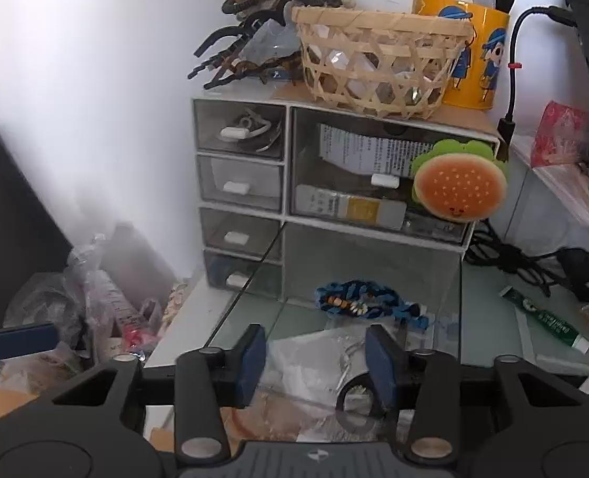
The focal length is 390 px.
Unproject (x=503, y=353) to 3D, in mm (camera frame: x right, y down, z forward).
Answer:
(189, 105, 309)

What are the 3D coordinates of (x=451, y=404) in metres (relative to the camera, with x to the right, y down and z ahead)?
(0.030, 0.032, 0.065)

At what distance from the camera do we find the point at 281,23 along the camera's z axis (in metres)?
0.258

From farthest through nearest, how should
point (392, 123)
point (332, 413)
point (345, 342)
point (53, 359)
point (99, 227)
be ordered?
point (99, 227), point (53, 359), point (345, 342), point (392, 123), point (332, 413)

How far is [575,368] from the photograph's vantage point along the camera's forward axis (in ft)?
0.933

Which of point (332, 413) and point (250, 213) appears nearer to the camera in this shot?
point (332, 413)

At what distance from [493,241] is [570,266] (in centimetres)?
11.8

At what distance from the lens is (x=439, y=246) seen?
0.939 feet

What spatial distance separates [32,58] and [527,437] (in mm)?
677

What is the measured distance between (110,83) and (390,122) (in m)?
0.395

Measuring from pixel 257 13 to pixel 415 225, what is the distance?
199 mm

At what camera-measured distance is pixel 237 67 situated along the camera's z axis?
11.72 inches

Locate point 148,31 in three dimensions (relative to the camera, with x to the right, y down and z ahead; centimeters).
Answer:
(-17.8, -24.7, 39.9)

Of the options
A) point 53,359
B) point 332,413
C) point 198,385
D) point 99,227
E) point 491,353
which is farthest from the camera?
point 99,227

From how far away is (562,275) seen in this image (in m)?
0.384

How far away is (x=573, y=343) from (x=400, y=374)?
0.339m

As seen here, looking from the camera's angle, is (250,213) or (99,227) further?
(99,227)

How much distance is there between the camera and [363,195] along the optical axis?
0.287 metres

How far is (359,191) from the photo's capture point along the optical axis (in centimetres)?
28.7

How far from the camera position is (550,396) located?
6.7 cm

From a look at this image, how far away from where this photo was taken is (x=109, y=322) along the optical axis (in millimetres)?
513

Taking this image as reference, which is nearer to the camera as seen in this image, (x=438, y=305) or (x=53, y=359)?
(x=438, y=305)

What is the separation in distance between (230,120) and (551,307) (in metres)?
0.368
